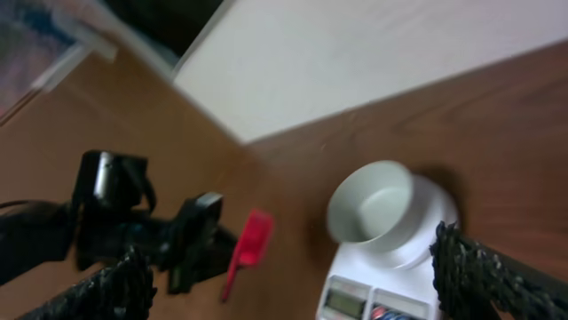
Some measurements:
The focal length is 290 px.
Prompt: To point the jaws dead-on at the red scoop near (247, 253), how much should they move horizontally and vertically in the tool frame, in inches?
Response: Left: 1.6 inches, down: 6.4 inches

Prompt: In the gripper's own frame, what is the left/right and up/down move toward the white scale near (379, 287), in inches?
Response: Right: 4.6 inches, down: 8.3 inches

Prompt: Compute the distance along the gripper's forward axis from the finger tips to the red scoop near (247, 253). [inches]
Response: About 7.0 inches

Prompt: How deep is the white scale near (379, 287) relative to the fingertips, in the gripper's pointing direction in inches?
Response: About 6.9 inches

